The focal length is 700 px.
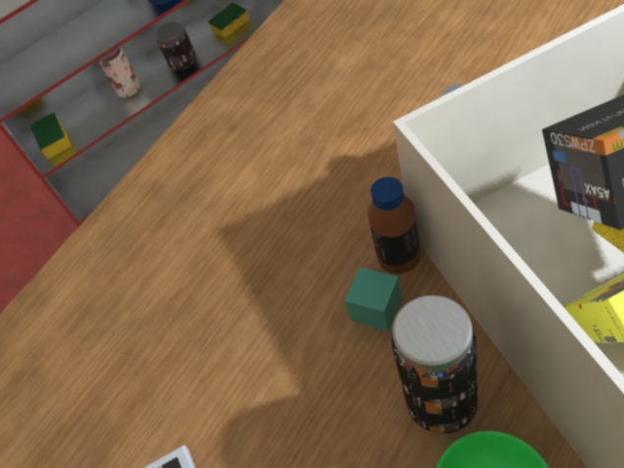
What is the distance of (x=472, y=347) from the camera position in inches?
21.01

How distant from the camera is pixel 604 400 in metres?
0.484

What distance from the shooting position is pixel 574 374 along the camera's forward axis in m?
0.514

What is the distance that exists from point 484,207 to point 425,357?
0.933 feet

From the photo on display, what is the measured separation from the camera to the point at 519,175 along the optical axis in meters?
0.761

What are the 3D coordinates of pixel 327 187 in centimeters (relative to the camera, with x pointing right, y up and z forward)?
(1.8, 5.4, 81.8)

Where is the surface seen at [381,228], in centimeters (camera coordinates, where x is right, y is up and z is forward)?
(6.6, 0.5, 67.2)

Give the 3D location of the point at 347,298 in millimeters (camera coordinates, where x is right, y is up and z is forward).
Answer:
(34, -63, 680)

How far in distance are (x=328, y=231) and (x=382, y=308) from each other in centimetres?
14.5

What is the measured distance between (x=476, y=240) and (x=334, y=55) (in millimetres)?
463

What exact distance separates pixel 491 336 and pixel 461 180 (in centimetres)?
16.2

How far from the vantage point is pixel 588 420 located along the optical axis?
1.749 ft

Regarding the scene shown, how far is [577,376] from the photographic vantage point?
510mm

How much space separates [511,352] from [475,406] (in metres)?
0.059

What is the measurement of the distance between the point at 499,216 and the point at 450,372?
0.873ft

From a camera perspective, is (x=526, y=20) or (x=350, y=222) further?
(x=526, y=20)

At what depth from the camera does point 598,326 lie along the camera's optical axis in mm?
599

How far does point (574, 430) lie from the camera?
0.573 metres

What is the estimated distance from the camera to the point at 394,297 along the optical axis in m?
0.688
